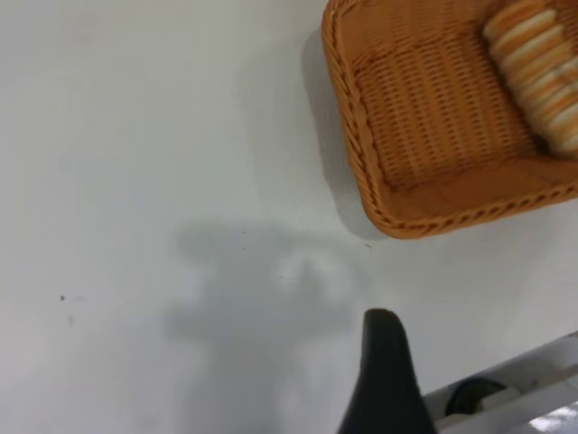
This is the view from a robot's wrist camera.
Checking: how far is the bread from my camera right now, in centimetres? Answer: Around 46.0 centimeters
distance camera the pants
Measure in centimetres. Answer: The camera can't see the pants from here.
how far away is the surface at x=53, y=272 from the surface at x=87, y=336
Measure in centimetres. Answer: Around 6.4 centimeters
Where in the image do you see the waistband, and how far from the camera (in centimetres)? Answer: The camera can't see the waistband from here.
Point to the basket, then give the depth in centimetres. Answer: x=378, y=180, 46.5 centimeters
